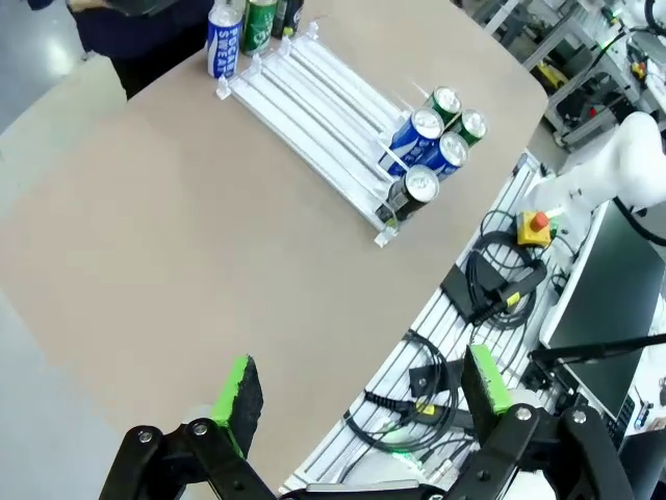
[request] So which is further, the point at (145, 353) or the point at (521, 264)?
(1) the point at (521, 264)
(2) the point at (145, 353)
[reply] (1) the point at (521, 264)
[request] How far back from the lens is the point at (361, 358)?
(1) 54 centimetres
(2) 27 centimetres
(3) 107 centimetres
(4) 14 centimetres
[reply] (1) 54 centimetres
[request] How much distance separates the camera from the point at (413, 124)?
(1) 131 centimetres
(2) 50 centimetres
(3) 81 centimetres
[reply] (2) 50 centimetres
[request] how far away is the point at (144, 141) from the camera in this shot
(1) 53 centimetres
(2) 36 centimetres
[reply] (1) 53 centimetres
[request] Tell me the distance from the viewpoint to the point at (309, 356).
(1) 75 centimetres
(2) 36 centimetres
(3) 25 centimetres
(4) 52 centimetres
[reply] (4) 52 centimetres
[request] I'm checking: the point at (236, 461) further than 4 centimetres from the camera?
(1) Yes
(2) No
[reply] (1) Yes
